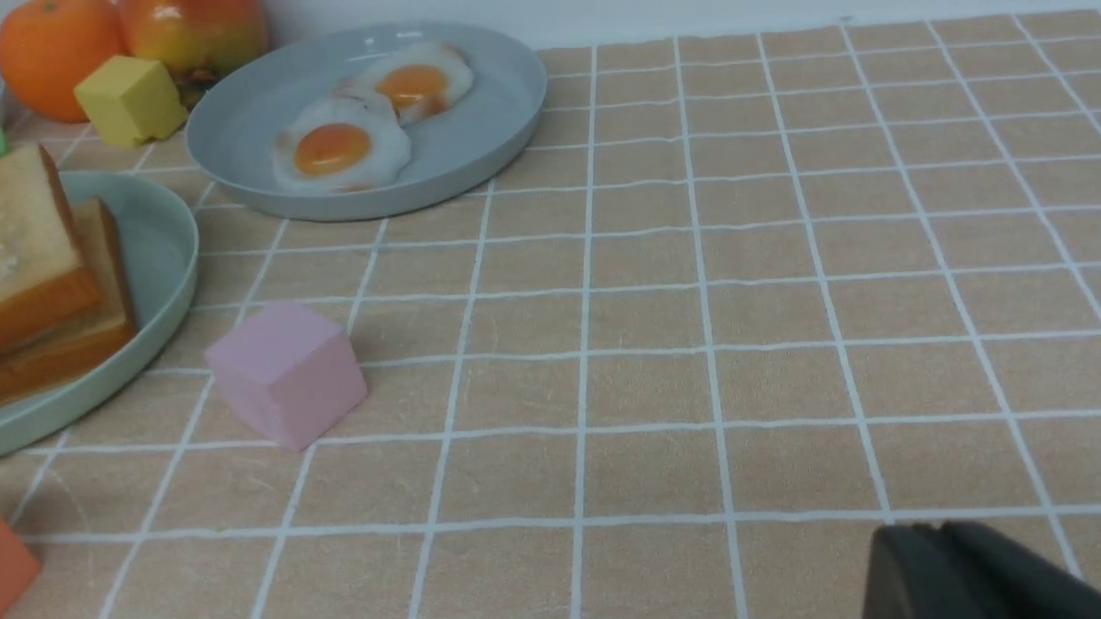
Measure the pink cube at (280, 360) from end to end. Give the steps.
Real span ≈ 4.8 cm
Edges: (250, 319), (331, 427)
Apparent span = √((331 − 250)² + (427 − 319)²) = 135 px
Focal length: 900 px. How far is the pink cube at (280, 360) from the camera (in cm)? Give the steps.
Depth = focal length × real span / apparent span = 900 × 4.8 / 135 = 32.0 cm
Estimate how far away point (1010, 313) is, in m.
0.338
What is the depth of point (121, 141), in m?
0.492
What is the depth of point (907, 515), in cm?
27.7
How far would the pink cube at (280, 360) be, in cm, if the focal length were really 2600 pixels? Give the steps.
Depth = focal length × real span / apparent span = 2600 × 4.8 / 135 = 92.4 cm
